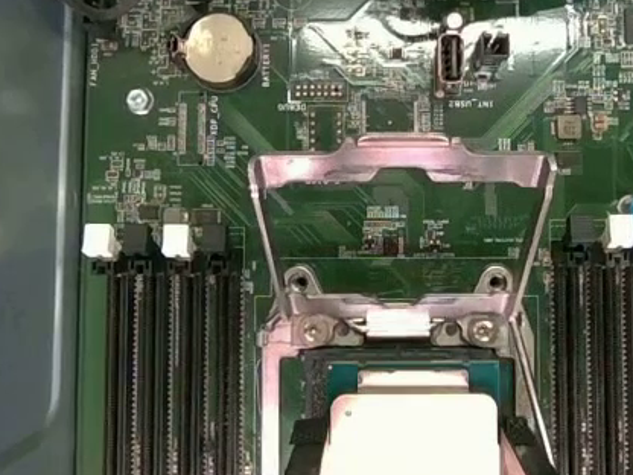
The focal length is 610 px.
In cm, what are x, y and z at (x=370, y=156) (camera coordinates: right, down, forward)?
(1.5, -2.3, 16.9)

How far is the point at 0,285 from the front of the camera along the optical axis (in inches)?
5.88

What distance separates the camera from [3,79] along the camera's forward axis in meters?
0.147

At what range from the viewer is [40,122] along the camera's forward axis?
0.163 metres

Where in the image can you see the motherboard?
[624, 127]

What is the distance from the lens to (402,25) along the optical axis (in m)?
0.170

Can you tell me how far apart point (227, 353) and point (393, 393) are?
5.0cm

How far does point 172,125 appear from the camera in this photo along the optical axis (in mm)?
177

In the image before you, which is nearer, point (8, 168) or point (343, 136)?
point (8, 168)

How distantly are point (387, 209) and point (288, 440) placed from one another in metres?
0.069

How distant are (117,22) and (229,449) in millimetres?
126

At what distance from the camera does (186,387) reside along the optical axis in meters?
0.175

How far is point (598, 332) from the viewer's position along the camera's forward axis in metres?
0.162

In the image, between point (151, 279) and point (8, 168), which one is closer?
point (8, 168)

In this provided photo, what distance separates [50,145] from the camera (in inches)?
6.61

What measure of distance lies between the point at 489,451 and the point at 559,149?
0.276 feet

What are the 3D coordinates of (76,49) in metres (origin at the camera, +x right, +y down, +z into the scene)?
(-0.068, -0.054, 0.176)

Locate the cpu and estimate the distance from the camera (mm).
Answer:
(407, 468), 140 mm
